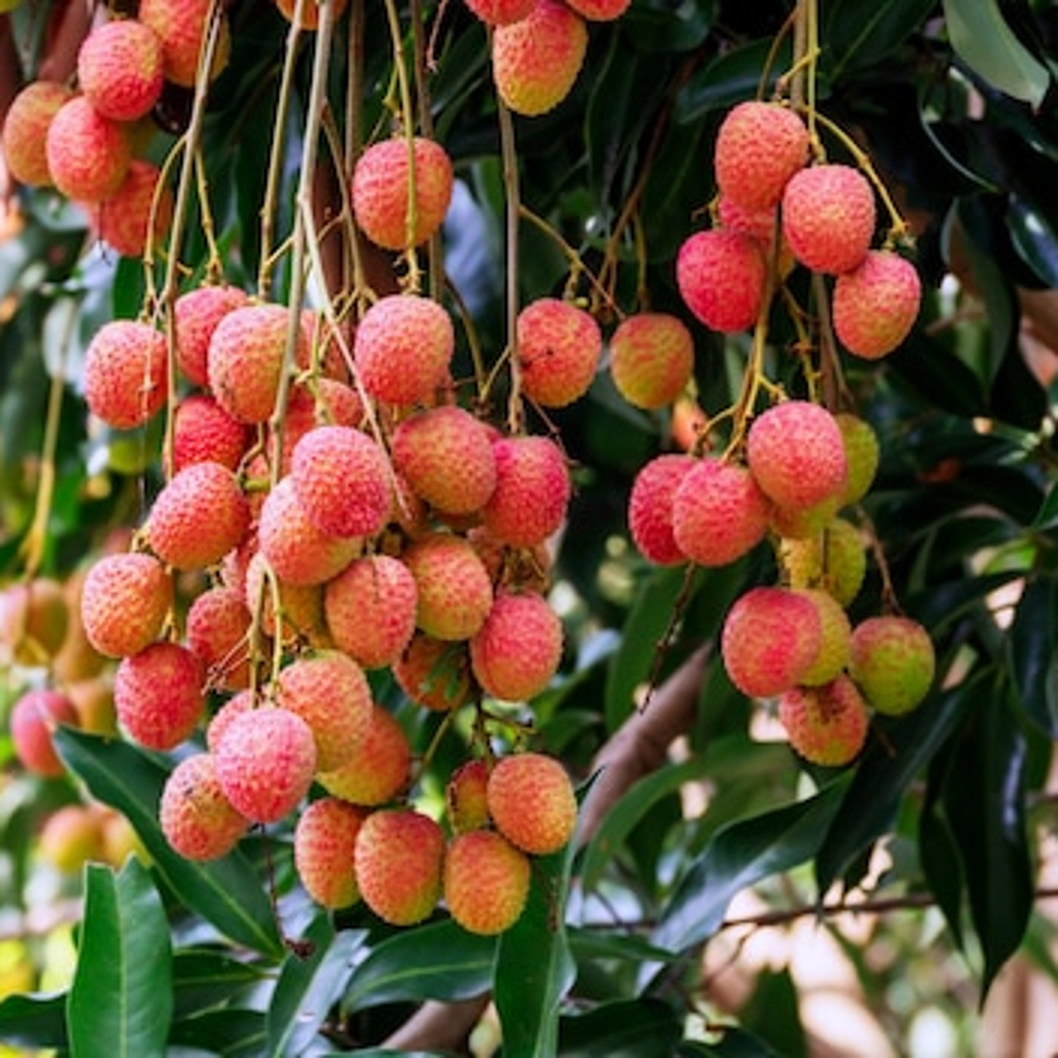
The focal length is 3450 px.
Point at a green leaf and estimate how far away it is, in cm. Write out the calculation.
Position in the image: (184, 876)
Edges: (67, 728), (281, 954)
Span in pixels = √((281 - 67)² + (954 - 728)²) = 311 px
Actual span ≈ 10.9 cm
Distance = focal length · actual span / span in pixels = 3450 · 10.9 / 311 = 120.9 cm
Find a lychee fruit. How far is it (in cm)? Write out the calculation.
Position in the image: (401, 190)
Edges: (380, 244), (422, 136)
Span in pixels = √((422 - 380)² + (244 - 136)²) = 116 px
Actual span ≈ 3.2 cm
Distance = focal length · actual span / span in pixels = 3450 · 3.2 / 116 = 95.2 cm
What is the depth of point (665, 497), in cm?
100.7
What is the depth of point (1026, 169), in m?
1.11
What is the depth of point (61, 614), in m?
1.61
